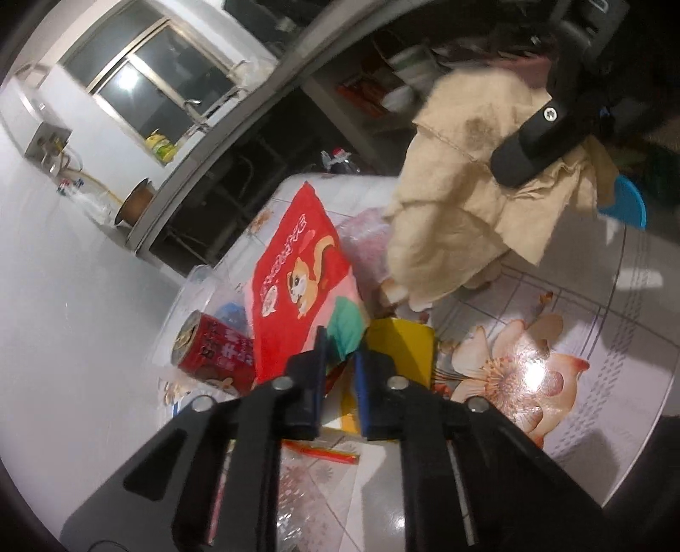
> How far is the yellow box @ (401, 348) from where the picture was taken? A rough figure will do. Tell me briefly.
Close to 13 cm.
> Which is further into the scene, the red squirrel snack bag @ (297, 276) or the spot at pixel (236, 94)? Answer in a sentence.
The more distant is the spot at pixel (236, 94).
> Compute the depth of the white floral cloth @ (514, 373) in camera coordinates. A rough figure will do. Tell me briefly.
11 cm or so.
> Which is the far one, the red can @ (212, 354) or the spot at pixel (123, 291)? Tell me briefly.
The spot at pixel (123, 291).
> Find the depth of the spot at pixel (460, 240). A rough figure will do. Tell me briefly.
Approximately 10 cm.
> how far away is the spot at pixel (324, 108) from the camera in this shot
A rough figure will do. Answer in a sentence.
It's about 94 cm away.
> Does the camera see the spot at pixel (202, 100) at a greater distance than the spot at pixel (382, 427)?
yes
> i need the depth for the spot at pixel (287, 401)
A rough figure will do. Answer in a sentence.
It's roughly 7 cm from the lens.
